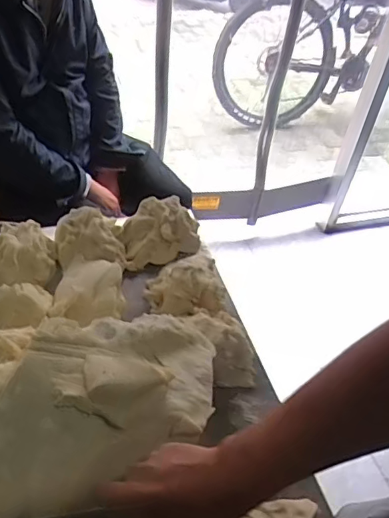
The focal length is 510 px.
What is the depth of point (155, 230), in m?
0.84
